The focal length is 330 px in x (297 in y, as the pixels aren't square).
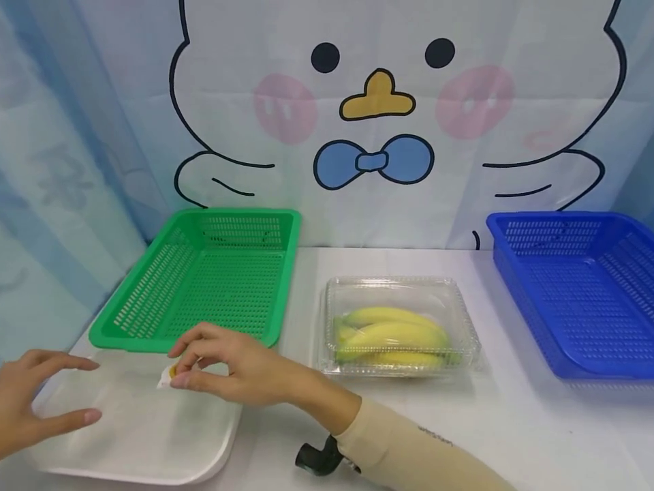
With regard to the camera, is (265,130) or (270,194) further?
(270,194)

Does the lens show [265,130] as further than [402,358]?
Yes

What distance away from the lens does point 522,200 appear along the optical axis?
2.108 feet

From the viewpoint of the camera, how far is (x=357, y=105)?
0.532 meters

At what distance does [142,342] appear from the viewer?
505mm

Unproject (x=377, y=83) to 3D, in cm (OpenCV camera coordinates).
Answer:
(7.9, -28.0, 52.3)

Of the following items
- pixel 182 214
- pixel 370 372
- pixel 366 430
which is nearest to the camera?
pixel 366 430

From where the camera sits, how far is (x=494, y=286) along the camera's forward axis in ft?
2.078

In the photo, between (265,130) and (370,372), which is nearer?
(370,372)

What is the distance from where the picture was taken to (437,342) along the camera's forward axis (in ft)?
1.616

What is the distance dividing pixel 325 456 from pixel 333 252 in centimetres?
43.3

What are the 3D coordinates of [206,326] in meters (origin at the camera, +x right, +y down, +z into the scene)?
(-0.140, 0.104, 0.379)

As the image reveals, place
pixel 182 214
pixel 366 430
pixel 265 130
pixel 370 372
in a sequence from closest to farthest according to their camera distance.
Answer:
1. pixel 366 430
2. pixel 370 372
3. pixel 265 130
4. pixel 182 214

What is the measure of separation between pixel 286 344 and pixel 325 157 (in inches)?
14.27

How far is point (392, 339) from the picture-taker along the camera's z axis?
0.480m

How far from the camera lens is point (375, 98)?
53.3 cm

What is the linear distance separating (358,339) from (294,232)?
25.1cm

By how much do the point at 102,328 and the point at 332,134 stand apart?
476mm

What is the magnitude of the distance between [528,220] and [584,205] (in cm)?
10.9

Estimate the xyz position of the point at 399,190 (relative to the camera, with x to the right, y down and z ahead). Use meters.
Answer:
(0.139, -0.117, 0.645)

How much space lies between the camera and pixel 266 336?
1.436 ft

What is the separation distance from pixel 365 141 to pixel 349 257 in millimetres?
270

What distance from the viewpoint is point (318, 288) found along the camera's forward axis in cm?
64.8
